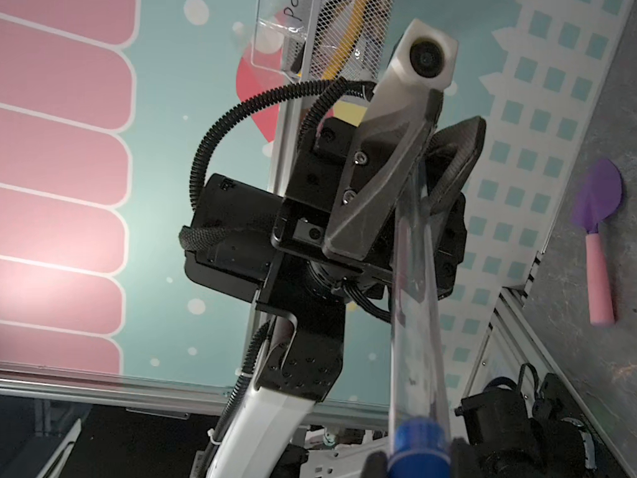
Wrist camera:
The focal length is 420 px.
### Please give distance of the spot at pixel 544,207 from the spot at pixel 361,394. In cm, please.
47.0 cm

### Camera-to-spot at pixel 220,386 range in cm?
80.4 cm

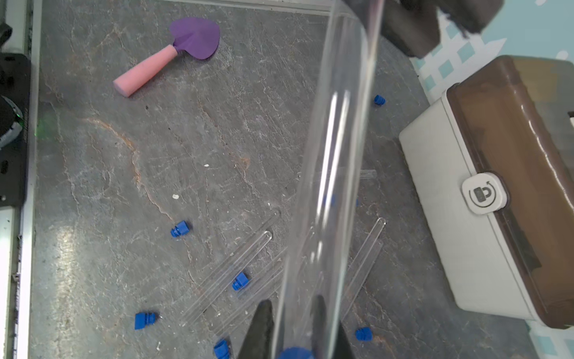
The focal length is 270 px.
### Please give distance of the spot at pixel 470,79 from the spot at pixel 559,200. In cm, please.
18.3 cm

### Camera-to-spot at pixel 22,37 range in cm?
37.6 cm

